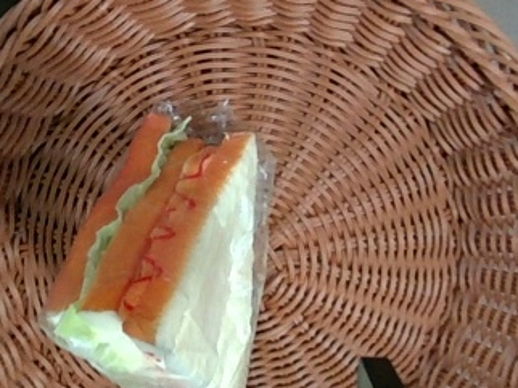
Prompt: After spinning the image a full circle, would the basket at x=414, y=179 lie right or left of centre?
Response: right

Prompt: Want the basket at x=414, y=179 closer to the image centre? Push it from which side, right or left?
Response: right

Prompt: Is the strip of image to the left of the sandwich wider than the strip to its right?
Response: no

